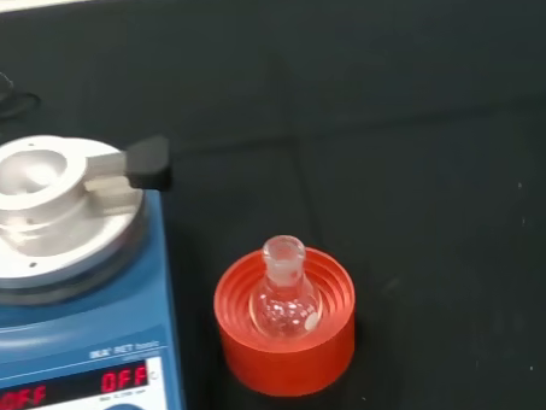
How far does the metal block near (39, 201) sit from the surface at (509, 340)?
13.0 inches

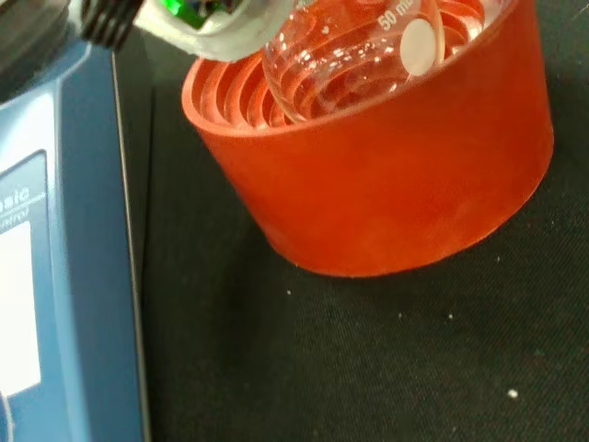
How far does the red ribbed stand near (387, 185) sit from the surface at (329, 47)?
1.7 inches

